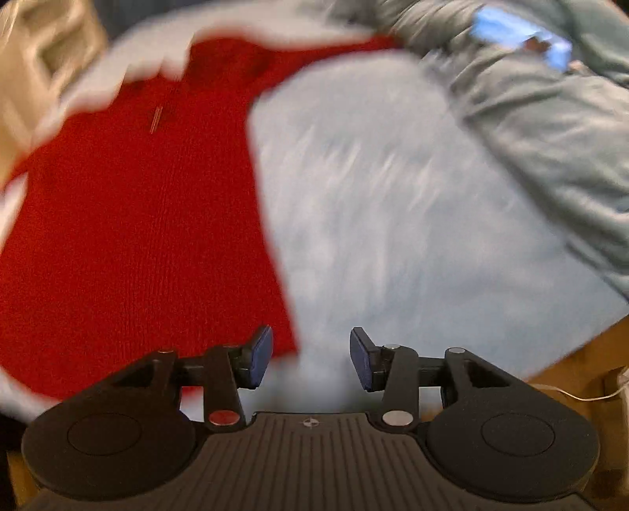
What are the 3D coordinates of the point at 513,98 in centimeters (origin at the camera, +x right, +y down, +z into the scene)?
(26.8, -22.4, 28.4)

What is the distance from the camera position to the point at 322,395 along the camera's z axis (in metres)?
0.229

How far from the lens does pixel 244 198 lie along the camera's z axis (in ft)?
1.072

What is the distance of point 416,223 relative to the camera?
1.007 feet

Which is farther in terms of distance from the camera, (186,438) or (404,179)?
(404,179)

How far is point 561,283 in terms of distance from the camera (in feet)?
0.836

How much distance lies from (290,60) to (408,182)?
374 mm

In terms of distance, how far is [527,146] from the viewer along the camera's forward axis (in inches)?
11.46

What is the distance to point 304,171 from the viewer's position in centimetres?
34.6

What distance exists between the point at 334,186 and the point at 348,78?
0.936 ft

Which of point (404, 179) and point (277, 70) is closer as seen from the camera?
point (404, 179)

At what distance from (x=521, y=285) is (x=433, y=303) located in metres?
0.110

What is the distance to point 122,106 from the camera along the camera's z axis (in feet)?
1.362

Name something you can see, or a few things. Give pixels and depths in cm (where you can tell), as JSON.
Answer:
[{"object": "sweater", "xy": [130, 235]}, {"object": "grey-blue duvet", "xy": [542, 130], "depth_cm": 26.2}, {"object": "cover", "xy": [393, 235], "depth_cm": 30.1}]

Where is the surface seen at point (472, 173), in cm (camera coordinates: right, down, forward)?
(21.1, -12.2, 34.1)

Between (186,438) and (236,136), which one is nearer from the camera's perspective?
(186,438)

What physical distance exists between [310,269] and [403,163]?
0.624 feet

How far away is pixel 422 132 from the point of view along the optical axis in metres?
0.382
